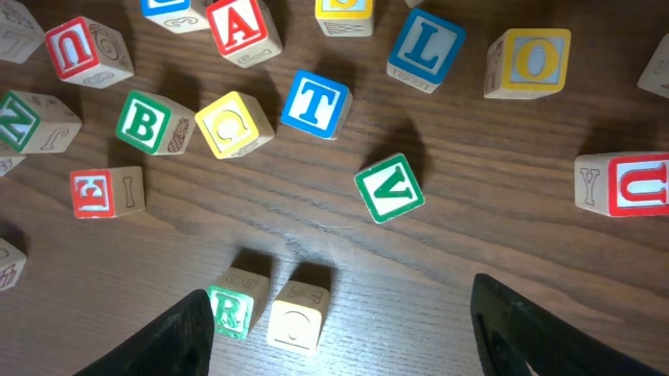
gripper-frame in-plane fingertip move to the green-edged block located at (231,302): Left: 2.4 inches; down: 3.1 inches
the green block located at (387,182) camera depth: 7.2 inches
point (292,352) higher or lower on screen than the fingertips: Lower
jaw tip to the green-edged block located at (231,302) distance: 5.1 inches
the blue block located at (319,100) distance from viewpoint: 7.2 inches
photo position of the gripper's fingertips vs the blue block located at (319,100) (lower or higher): Lower
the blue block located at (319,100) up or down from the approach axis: Up
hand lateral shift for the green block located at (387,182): Right: 1.2 inches
